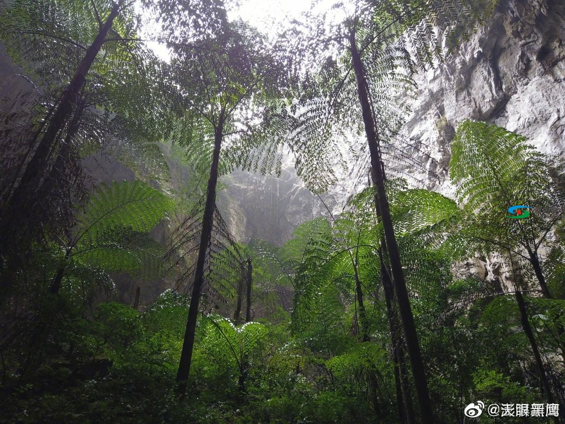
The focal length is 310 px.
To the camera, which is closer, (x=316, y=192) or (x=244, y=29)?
(x=316, y=192)

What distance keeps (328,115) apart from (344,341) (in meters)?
3.10

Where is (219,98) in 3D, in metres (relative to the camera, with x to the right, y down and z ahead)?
(-0.85, -1.53, 4.15)

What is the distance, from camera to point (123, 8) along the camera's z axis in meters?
3.44

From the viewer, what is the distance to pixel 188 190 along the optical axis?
12547 millimetres

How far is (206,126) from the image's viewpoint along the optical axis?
178 inches

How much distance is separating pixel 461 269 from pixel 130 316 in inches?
399

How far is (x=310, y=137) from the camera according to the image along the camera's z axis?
339cm

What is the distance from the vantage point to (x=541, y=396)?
3.20m

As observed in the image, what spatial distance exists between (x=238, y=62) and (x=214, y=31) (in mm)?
455

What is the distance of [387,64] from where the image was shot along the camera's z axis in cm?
299

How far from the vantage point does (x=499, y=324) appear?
13.0 feet

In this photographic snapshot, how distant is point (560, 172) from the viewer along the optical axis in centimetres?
661

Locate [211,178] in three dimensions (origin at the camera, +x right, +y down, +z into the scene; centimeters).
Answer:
(-87, -40, 376)

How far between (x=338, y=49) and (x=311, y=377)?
28.0 ft

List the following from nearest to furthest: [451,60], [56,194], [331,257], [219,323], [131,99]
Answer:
[56,194] < [331,257] < [131,99] < [219,323] < [451,60]

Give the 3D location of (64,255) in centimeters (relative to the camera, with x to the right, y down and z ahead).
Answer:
(-277, 56, 394)

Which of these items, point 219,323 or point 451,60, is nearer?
point 219,323

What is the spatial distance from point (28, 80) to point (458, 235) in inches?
227

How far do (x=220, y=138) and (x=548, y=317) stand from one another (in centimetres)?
422

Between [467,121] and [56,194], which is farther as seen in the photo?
[467,121]

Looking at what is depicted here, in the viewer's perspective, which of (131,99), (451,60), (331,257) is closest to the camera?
(331,257)

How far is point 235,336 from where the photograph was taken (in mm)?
4641
